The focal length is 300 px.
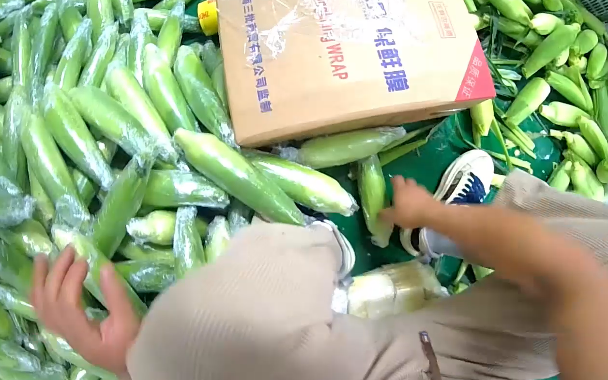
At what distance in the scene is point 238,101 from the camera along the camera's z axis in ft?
1.39

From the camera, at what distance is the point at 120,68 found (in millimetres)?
400

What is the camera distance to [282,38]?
0.42 meters

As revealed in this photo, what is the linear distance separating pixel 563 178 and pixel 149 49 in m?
0.97

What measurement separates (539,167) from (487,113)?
9.85 inches

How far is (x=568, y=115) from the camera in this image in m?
0.55

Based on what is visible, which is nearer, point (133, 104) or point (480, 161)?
point (133, 104)

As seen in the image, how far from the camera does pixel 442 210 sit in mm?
384

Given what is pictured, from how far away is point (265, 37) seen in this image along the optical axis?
1.370 feet

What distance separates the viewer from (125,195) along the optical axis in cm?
36.4

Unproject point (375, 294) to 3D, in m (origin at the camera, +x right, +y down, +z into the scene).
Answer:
(0.129, 0.192, 0.510)

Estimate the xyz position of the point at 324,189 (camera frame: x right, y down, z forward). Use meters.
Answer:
(0.034, -0.001, 0.488)

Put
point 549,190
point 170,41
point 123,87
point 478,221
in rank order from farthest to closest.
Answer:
point 170,41
point 123,87
point 549,190
point 478,221

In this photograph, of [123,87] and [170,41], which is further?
[170,41]

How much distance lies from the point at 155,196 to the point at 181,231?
0.07 meters

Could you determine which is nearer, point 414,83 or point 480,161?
point 414,83

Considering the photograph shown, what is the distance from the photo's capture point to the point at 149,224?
39.7 cm

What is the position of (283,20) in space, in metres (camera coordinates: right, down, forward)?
(-0.040, -0.267, 0.415)

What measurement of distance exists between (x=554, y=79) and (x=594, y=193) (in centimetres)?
36.3

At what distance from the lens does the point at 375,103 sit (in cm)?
42.3

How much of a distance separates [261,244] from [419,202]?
261 mm

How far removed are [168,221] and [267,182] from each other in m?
0.16

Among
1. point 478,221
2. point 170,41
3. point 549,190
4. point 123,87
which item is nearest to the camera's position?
point 478,221
